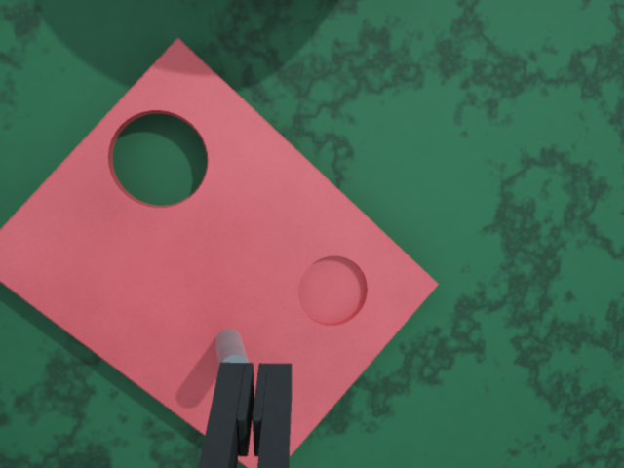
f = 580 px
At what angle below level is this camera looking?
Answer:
Approximately 76°.
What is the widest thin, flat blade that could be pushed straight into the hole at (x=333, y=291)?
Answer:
Approximately 2.7 centimeters.
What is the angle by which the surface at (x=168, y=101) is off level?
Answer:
Approximately 0°.
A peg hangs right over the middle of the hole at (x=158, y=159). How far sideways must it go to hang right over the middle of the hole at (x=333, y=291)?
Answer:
Approximately 7.9 centimeters.
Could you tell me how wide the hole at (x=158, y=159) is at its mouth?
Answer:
Approximately 3.3 centimeters.
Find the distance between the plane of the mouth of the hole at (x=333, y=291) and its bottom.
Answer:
Approximately 0.4 centimeters.
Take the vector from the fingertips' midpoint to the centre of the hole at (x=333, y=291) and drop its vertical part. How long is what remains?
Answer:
Approximately 3.9 centimeters.
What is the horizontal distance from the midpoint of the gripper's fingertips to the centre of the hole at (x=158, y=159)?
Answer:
Approximately 5.2 centimeters.
